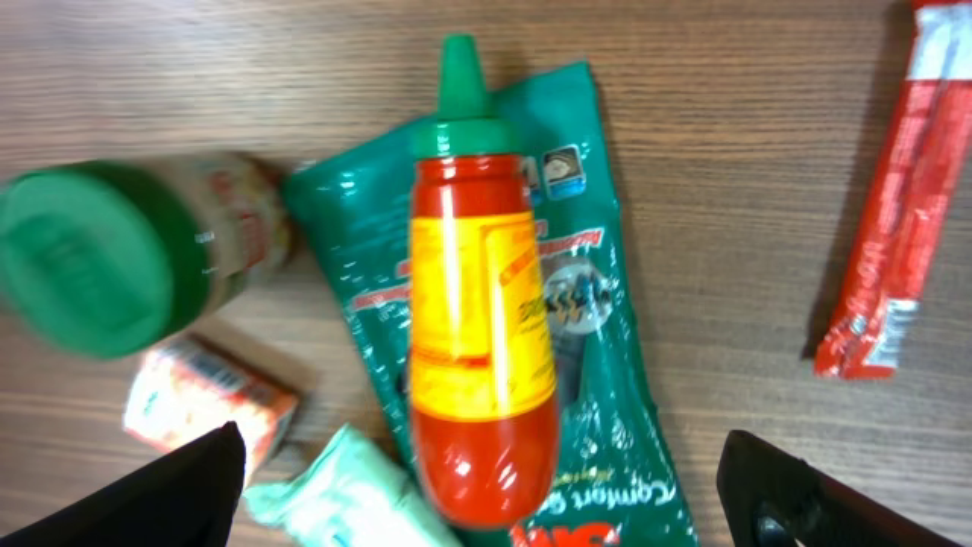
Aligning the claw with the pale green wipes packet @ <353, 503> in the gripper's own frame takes 6.4 centimeters left and 13.2 centimeters down.
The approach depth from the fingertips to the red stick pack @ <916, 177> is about 11.2 centimeters.
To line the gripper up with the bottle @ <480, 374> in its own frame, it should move 0.1 centimeters left and 3.3 centimeters down.
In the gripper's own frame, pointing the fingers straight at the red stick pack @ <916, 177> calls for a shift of 16.4 centimeters right and 2.7 centimeters up.
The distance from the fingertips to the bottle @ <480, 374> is 7.8 centimeters.
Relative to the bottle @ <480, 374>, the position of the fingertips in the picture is lower.
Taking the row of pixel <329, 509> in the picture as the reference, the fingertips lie above it.
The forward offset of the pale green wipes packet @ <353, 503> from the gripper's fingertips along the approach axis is 10.0 centimeters.
